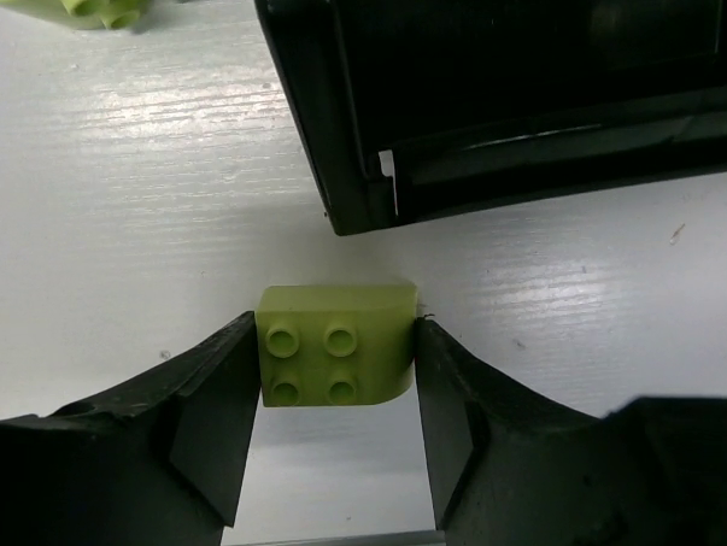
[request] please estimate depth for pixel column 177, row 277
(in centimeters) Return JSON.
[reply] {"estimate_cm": 14.7}
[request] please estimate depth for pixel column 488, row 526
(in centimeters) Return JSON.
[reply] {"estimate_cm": 7.2}
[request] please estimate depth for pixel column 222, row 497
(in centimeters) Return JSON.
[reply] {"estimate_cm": 10.8}
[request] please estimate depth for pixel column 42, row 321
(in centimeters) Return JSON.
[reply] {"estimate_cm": 15.0}
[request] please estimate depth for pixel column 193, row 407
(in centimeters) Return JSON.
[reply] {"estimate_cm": 8.8}
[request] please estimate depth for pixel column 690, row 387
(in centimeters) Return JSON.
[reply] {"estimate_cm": 16.3}
